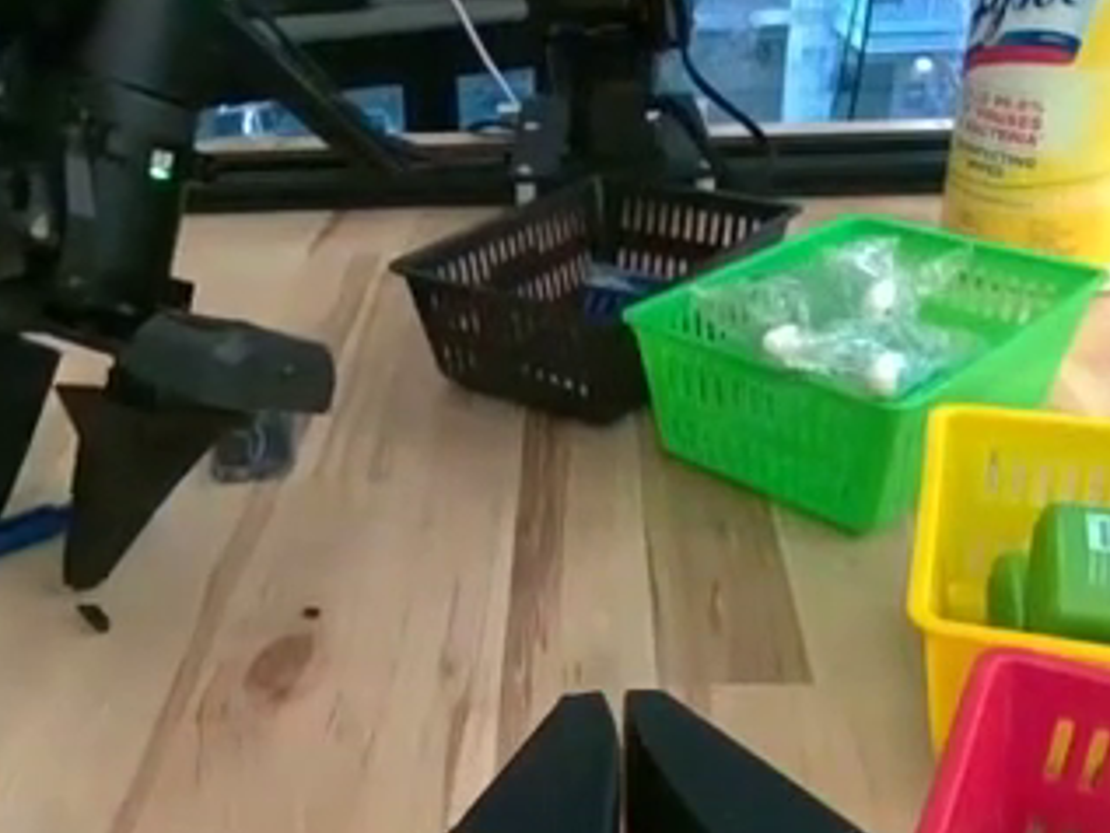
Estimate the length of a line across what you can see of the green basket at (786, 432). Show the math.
True span ~ 16.7 cm
Edge pixels: (674, 450), (1099, 269)
Span in the image = sqrt((1099 - 674)**2 + (450 - 269)**2) = 462 px
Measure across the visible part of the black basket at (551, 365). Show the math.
True span ~ 16.5 cm
Edge pixels: (443, 366), (794, 216)
Span in the image = sqrt((794 - 443)**2 + (366 - 216)**2) = 382 px
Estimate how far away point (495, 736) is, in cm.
30.7
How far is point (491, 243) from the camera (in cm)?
51.0
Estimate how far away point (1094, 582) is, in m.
0.272
